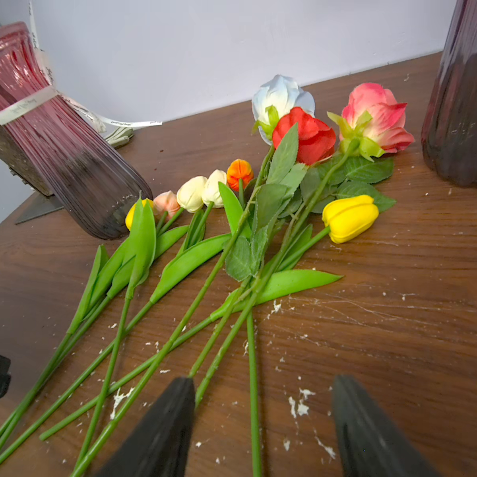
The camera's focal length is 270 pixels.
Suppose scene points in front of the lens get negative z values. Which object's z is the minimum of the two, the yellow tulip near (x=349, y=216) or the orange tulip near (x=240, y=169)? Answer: The orange tulip
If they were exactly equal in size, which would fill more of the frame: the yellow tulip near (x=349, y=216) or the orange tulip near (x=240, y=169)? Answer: The yellow tulip
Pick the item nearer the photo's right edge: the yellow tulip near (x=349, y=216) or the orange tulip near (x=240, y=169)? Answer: The yellow tulip
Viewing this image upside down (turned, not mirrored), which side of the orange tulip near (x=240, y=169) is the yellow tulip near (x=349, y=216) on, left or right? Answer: Left
